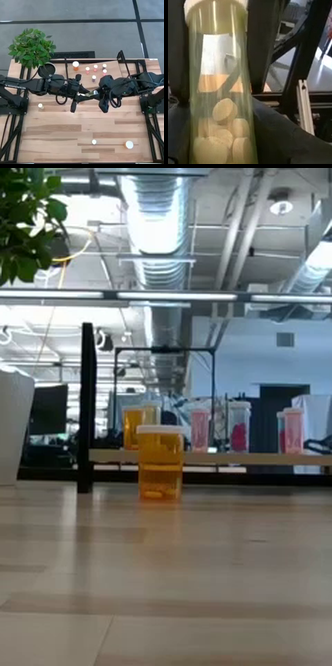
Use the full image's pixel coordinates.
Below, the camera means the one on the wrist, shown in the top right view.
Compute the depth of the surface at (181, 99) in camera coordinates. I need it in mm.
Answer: 95 millimetres
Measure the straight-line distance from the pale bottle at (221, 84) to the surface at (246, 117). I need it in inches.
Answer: 0.6 inches
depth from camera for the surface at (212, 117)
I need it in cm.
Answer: 8.1 centimetres
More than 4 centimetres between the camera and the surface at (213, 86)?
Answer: Yep
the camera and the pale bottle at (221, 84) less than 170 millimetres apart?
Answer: Yep
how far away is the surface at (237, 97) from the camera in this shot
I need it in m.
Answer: 0.083 metres
